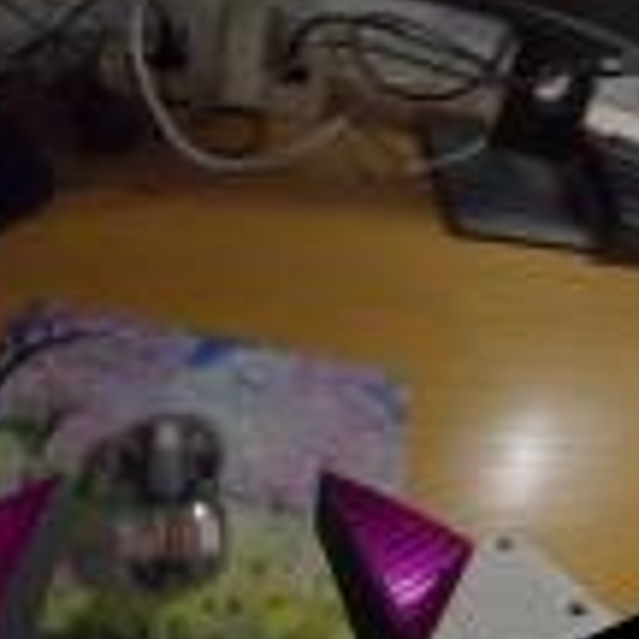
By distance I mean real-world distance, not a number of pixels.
Prompt: how far is it the spot at (192, 476) to the spot at (144, 221)
Roughly is fine. Tell me briefly.
Response: approx 9 inches

Prompt: Distance from camera to the spot at (251, 618): does it exceed 20 inches?
Response: no

Prompt: For this image, determine the depth of the spot at (144, 221). Roughly is fine. Tell me briefly.
Response: Roughly 15 inches from the viewpoint.

Prompt: How far from the camera would you say the spot at (14, 434) is? Roughly is fine. Tell me briefly.
Response: Estimated at 10 inches.

Prompt: For this photo, is the spot at (553, 405) or the spot at (192, 476) closer to the camera? Tell me briefly.
Response: The spot at (192, 476).

Prompt: Could you estimate how far the spot at (523, 68) is from the camera? Roughly is fine. Tell me briefly.
Response: About 17 inches from the camera.

Prompt: How far do you reckon the spot at (523, 68) is from the spot at (251, 618)? Roughly is fine. Tell me briefly.
Response: It comes to 19 inches.

